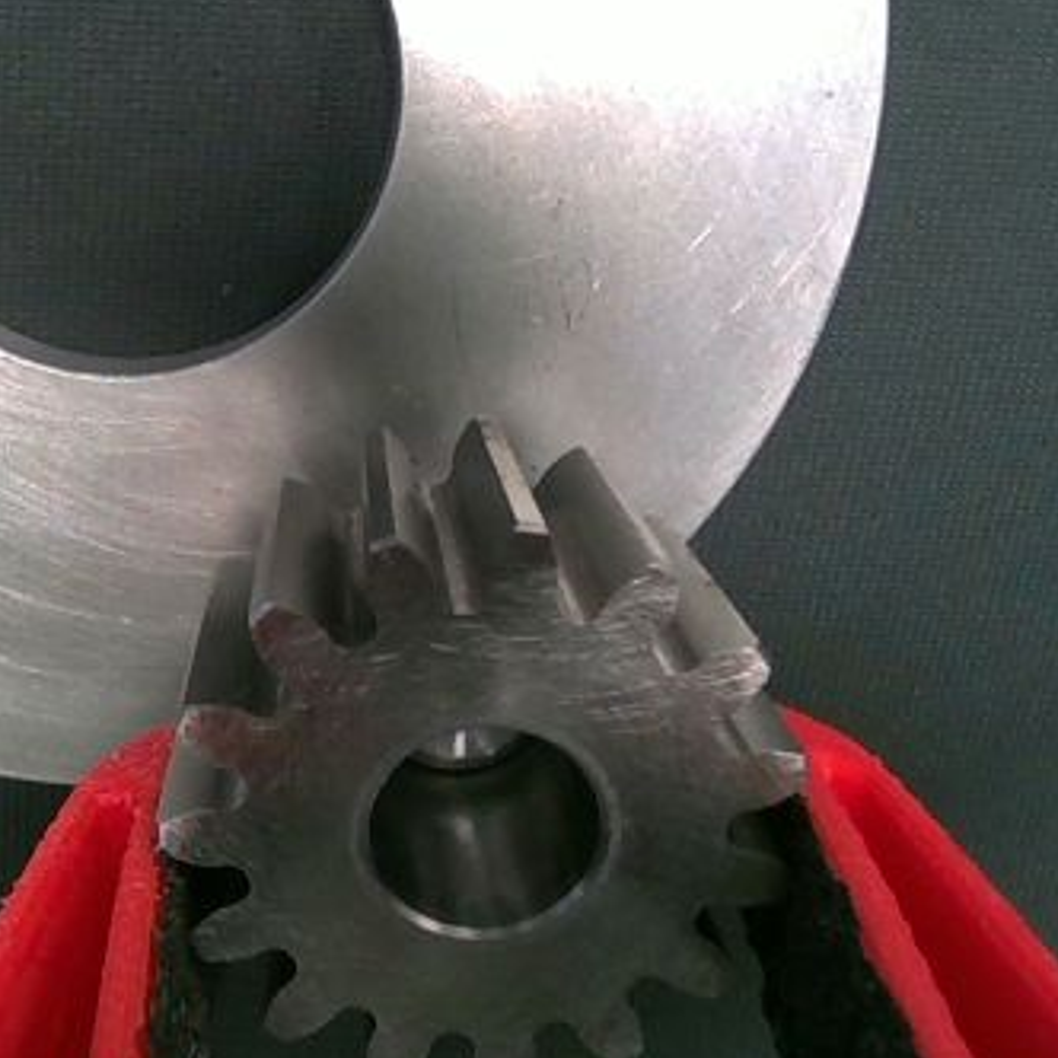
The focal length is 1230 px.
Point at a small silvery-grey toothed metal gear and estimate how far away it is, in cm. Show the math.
Pixel: (476, 868)
Edges: (429, 1049), (549, 469)
Size in the image = √((549 - 429)² + (1049 - 469)²) = 592 px
True size ≈ 4.3 cm
Distance from the camera = focal length × true size / size in the image = 1230 × 4.3 / 592 = 8.9 cm
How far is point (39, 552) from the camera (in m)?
0.116
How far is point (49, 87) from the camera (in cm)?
11.0
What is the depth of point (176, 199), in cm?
11.2
